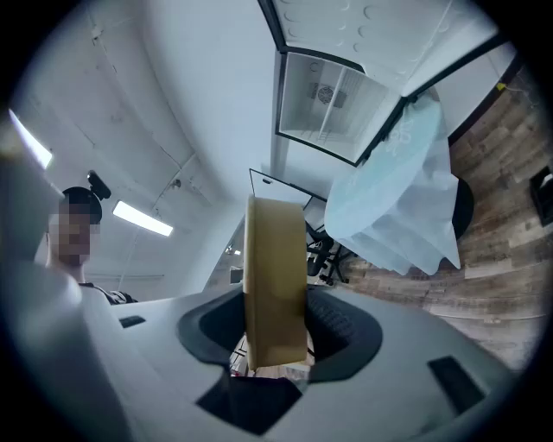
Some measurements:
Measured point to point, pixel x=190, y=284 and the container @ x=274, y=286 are 3.76 meters apart.
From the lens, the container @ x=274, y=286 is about 0.09 meters away.
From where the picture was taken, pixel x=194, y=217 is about 3.04 meters away.
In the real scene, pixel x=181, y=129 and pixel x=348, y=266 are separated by 3.08 meters, point to point.
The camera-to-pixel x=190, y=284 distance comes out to 2.72 meters.
